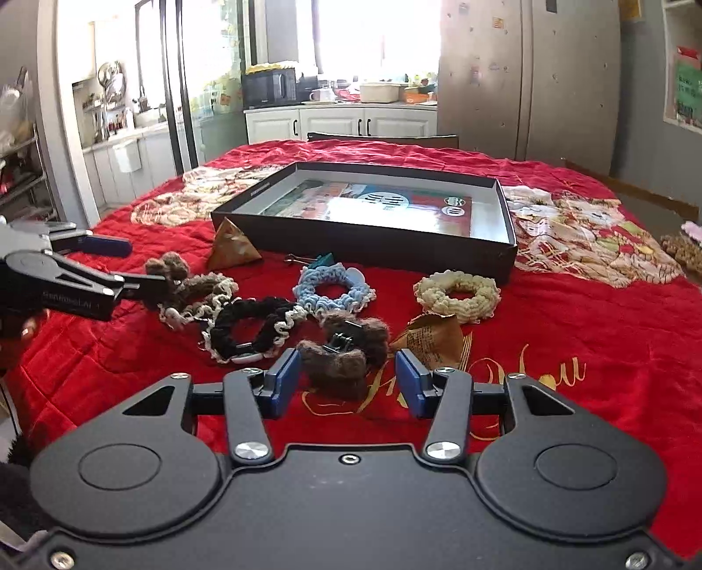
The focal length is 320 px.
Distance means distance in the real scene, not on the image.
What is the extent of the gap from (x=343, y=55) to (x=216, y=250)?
2424 mm

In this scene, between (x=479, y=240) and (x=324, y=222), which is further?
(x=324, y=222)

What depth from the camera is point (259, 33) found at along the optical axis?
6.600 ft

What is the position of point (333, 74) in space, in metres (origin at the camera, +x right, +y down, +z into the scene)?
(-0.117, -1.510, 2.123)

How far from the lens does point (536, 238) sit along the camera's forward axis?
0.34 m

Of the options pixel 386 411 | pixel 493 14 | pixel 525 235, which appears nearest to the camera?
pixel 386 411

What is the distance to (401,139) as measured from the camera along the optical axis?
2.920ft

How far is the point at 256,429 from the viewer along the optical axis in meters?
0.06

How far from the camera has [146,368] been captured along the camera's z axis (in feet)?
0.67

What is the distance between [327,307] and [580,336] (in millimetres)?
205

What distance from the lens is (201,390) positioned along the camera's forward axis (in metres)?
0.08

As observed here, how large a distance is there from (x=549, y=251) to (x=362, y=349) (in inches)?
10.37

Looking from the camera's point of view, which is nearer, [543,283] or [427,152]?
[543,283]

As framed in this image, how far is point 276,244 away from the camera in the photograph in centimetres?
33.7

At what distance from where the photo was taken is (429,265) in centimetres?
29.3

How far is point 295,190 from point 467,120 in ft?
4.02

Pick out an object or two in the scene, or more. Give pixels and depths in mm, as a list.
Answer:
- box (373, 244): 301 mm

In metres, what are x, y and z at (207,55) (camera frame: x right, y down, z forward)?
(-1.005, -1.560, 1.775)
